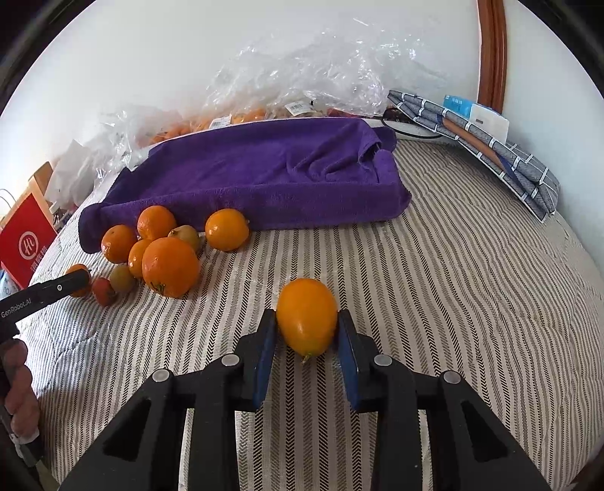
the surface at (322, 341) depth (from camera) (cm): 10
the surface at (290, 143)–the surface at (322, 341) distance (cm): 28
the surface at (377, 157) vs the surface at (188, 355) depth delta (cm): 9
the surface at (264, 178) camera distance (cm): 24
straight-line distance the surface at (247, 63) to the surface at (188, 355) (cm): 52
the surface at (377, 157) to the surface at (264, 178) dist (cm): 12
the surface at (117, 162) camera distance (cm): 31
camera depth of the surface at (290, 143) (cm): 29
